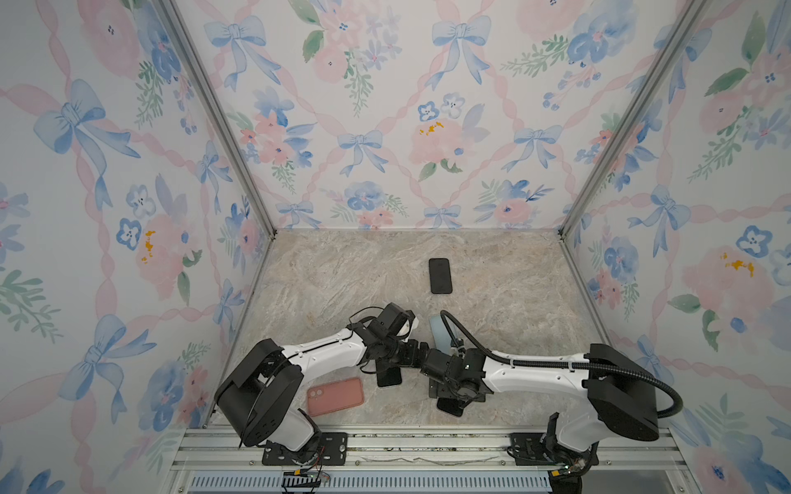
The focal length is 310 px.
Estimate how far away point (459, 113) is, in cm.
91.7
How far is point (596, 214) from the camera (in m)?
1.091
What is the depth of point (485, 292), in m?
1.054
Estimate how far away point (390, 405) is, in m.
0.827
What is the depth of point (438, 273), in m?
1.107
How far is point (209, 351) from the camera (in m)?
0.869
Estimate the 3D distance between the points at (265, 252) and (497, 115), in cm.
97.1
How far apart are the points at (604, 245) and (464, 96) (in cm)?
67.7
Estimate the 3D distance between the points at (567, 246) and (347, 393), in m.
1.008
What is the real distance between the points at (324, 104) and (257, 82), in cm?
17.9
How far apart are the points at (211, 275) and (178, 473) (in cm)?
49.1
